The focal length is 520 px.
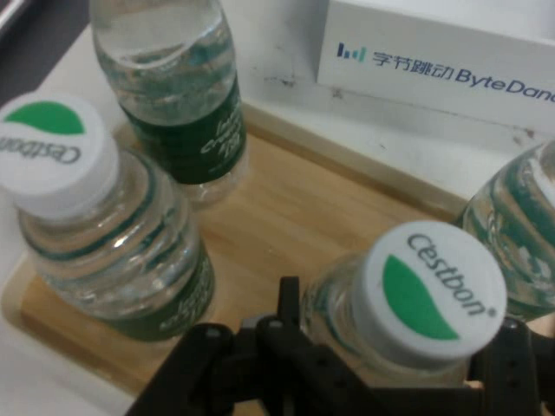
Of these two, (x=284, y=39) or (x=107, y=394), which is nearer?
(x=107, y=394)

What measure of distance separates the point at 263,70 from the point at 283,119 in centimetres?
4.5

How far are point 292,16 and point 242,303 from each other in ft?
0.728

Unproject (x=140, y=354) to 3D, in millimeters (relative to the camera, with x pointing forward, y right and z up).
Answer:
(293, -76, -82)

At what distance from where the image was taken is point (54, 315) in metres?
0.301

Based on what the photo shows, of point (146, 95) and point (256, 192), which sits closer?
point (146, 95)

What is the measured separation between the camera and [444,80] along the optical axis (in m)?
0.324

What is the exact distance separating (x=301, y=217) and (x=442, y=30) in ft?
0.434

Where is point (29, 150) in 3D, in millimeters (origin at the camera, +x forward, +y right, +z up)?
(131, -62, 14)

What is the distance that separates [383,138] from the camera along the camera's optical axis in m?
0.349

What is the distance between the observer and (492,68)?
1.005ft

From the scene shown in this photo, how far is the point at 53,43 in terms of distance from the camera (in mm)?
548

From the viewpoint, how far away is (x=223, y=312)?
29.9cm

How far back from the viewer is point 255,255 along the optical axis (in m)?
0.313

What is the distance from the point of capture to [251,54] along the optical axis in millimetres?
379

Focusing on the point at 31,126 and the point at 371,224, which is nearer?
the point at 31,126

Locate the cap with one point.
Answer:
(431,290)

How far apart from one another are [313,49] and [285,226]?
140 mm
